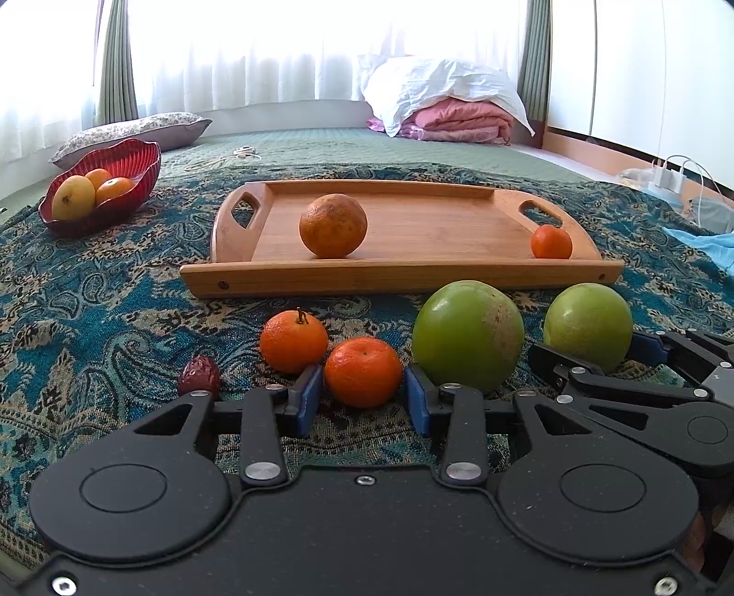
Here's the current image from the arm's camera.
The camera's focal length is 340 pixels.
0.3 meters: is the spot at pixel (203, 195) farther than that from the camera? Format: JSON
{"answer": true}
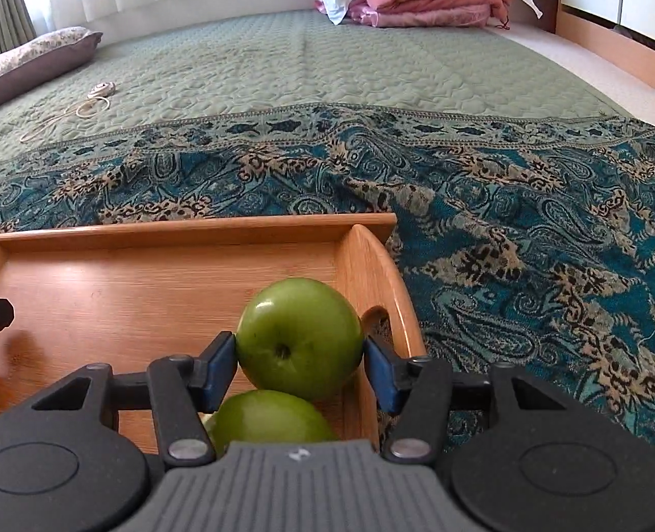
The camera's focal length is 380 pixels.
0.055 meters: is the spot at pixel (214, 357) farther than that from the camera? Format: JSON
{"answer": true}
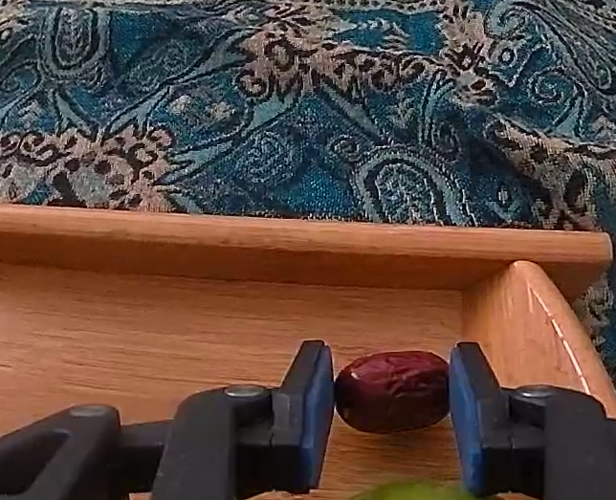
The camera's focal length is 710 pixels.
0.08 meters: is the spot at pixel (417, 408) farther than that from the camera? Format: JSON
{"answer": true}
